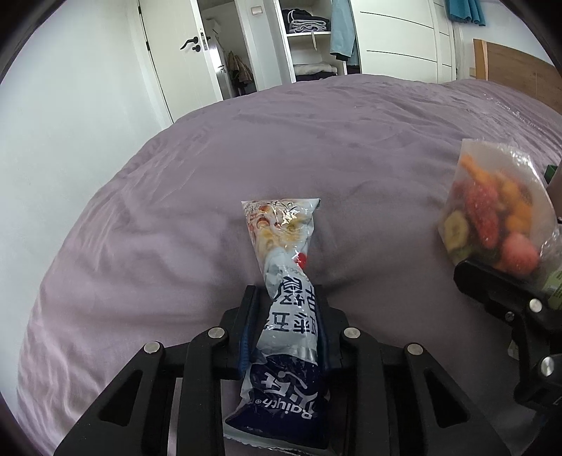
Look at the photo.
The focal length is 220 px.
Q: The spot at column 141, row 156 — depth?
(A) 41.1 centimeters
(B) 62.7 centimeters
A: (A)
Q: Is the spot at column 252, row 353 set back farther from the camera than the spot at column 123, row 310?
(A) Yes
(B) No
A: (B)
Q: Please report the distance between the lens and the spot at column 125, row 332.
(A) 9.4 centimeters
(B) 4.8 centimeters
A: (A)
Q: How far away does the spot at column 222, row 239 sit from the point where this was shot?
(A) 6.2 centimeters
(B) 2.8 centimeters
(C) 13.4 centimeters
A: (C)
Q: What's the range from the camera to the spot at column 322, row 233?
(A) 12.4 centimeters
(B) 6.3 centimeters
A: (A)
Q: Is the spot at column 356, row 76 nearer than 43 centimeters to the camera or not?
(A) No
(B) Yes
A: (A)
